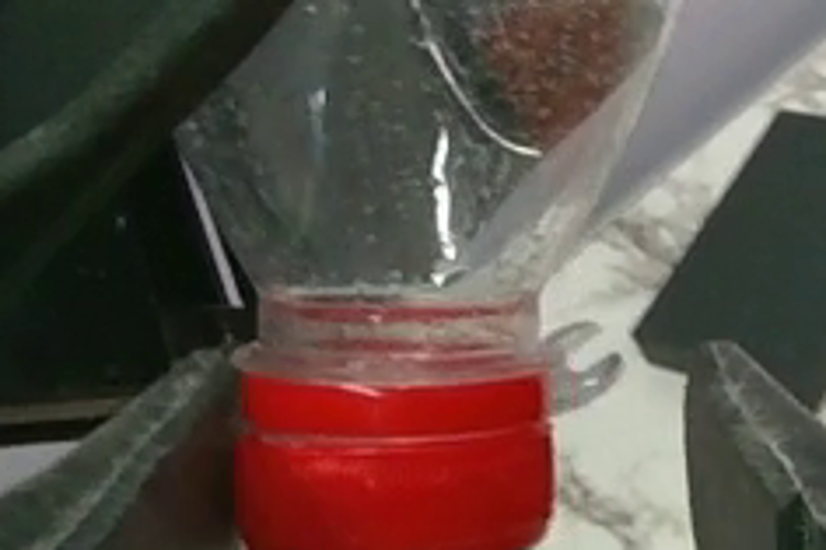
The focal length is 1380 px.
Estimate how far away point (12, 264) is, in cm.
13.4
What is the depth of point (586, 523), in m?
0.648
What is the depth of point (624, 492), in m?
0.650
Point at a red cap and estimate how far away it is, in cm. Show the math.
Location: (418, 478)
Edge pixels: (239, 474), (551, 474)
Size in pixels = 551 - 239 = 312 px
True size: about 2.9 cm
Depth = focal length * true size / size in pixels = 1380 * 2.9 / 312 = 12.8 cm
